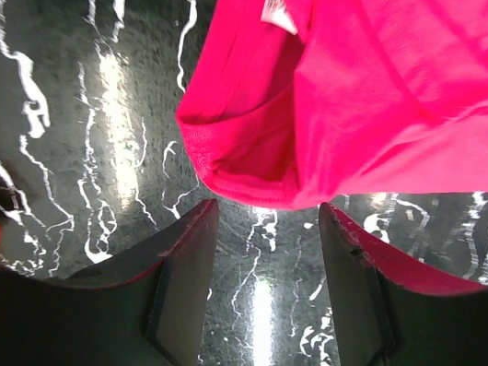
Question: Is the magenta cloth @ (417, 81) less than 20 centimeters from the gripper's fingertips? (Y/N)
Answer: Y

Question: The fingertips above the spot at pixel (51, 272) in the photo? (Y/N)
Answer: Y

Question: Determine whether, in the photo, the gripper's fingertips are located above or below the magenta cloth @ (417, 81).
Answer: below

